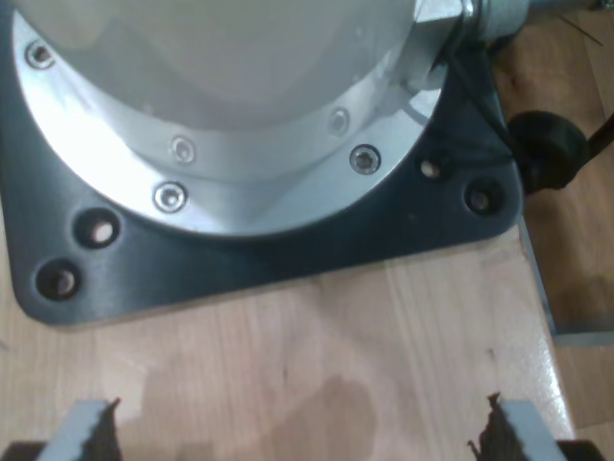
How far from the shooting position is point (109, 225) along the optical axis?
0.598 feet

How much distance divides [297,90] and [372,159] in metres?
0.054

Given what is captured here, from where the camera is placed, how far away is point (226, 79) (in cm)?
11.5

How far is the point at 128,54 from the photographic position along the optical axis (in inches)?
4.25

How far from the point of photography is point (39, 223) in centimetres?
17.8

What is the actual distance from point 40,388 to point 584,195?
35.59 inches

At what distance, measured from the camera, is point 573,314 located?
910 millimetres

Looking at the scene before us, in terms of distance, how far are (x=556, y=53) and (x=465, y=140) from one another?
0.911 m

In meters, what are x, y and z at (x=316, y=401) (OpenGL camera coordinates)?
(0.003, -0.048, -0.178)

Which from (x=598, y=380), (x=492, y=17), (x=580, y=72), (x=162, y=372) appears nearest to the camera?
(x=492, y=17)

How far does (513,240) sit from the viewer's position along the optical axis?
0.615 feet

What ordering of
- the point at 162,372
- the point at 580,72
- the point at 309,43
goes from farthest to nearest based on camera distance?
1. the point at 580,72
2. the point at 162,372
3. the point at 309,43

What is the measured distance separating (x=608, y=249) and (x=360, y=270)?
851 mm

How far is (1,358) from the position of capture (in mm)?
176

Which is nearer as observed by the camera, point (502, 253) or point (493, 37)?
point (493, 37)

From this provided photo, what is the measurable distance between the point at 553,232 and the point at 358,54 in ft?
2.870

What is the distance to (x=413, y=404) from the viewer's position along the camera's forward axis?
0.179m

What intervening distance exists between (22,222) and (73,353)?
39 mm

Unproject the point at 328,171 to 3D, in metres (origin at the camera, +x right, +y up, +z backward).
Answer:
(0.006, 0.016, -0.173)

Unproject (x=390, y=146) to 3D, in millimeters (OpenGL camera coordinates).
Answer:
(23, 23, -175)

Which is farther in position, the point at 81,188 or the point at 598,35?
the point at 598,35

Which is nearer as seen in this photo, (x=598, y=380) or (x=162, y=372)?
(x=162, y=372)

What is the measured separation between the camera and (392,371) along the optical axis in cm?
18.0
